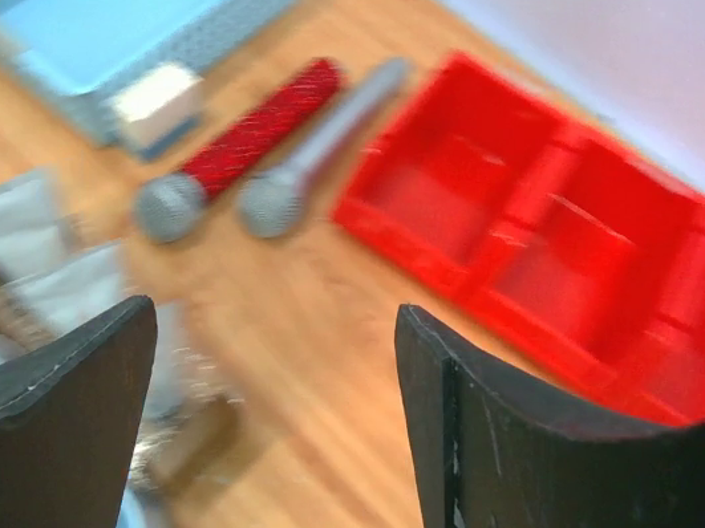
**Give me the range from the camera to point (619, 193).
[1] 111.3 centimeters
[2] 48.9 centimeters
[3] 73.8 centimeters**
2

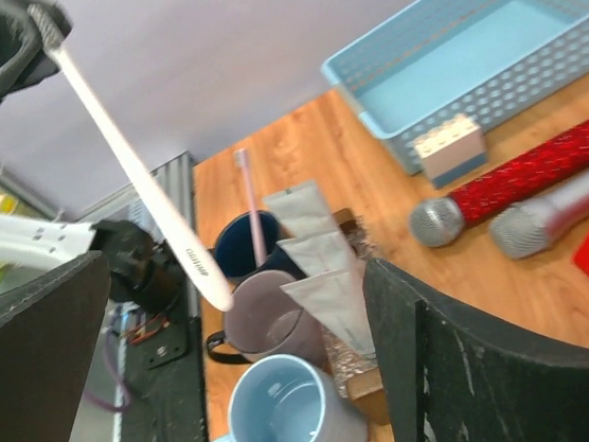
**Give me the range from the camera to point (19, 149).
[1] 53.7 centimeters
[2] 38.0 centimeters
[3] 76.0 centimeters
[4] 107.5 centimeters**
3

